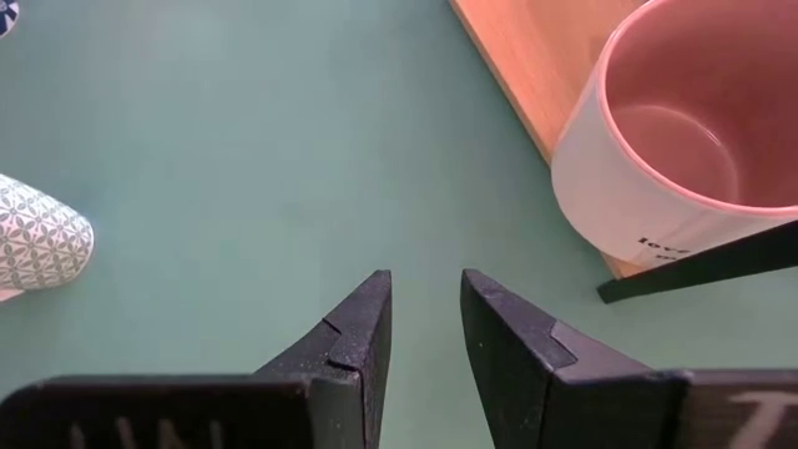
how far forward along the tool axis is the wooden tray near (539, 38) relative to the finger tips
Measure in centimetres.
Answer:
Roughly 20.3cm.
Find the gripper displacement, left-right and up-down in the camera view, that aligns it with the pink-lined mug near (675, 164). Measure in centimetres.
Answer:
You'd go 13.8cm to the right and 1.0cm up.
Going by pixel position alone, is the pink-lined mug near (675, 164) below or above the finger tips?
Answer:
The pink-lined mug near (675, 164) appears above the finger tips in the image.
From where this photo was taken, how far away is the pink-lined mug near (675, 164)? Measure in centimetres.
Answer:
21.5cm or so.
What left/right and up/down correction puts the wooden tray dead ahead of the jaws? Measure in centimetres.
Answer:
8.5cm to the right and 7.7cm up to line up with the wooden tray.
